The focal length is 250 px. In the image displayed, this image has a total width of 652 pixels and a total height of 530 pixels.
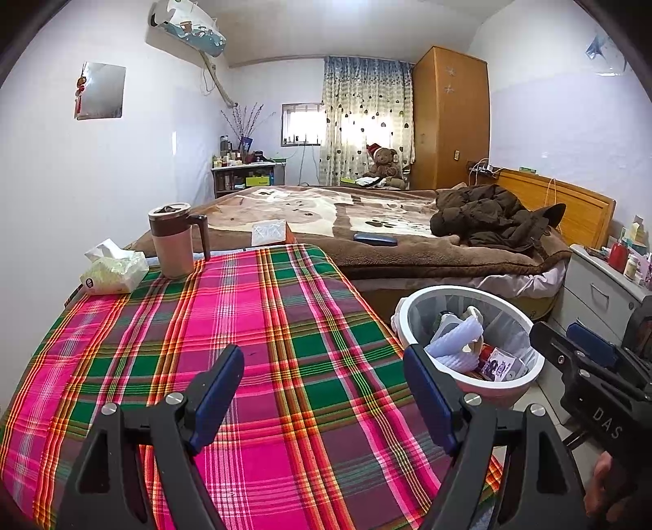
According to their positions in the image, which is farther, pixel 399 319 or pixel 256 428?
pixel 399 319

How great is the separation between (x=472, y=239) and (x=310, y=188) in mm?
1255

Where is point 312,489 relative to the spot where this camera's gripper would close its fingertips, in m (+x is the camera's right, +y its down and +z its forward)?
(-0.007, 0.117, 0.008)

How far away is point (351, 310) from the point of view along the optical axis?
34.7cm

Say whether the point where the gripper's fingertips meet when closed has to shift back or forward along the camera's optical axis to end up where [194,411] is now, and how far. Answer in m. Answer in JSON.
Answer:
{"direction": "back", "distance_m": 0.065}

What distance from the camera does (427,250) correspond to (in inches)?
27.53

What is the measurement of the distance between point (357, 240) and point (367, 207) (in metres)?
0.590

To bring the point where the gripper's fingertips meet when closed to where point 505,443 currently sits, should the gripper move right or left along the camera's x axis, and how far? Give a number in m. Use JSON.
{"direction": "right", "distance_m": 0.062}

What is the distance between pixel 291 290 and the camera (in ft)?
1.299

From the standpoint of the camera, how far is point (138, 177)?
1230 mm

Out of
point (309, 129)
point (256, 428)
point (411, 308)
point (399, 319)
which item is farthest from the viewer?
point (309, 129)

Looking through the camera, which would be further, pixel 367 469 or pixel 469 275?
pixel 469 275

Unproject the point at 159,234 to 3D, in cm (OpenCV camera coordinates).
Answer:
(-29.3, -8.7, 37.8)

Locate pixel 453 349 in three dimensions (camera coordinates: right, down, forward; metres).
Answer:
(0.194, 0.099, 0.329)

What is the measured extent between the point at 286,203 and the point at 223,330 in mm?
1126

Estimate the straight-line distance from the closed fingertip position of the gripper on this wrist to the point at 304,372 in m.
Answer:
0.136

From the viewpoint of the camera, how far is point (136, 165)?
46.60 inches

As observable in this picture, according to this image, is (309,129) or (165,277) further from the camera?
(309,129)

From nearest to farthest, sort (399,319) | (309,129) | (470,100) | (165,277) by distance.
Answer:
(399,319)
(165,277)
(470,100)
(309,129)

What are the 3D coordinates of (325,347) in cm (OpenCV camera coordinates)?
(0.3, 7.6, 28.6)

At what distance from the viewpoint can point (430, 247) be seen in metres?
0.710

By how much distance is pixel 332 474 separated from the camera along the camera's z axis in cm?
15.1

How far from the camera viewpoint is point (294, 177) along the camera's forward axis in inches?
102.59

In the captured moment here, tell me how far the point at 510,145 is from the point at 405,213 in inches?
46.64

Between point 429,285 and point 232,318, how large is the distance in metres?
0.567

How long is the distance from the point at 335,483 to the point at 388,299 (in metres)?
0.603

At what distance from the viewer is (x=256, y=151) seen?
7.882ft
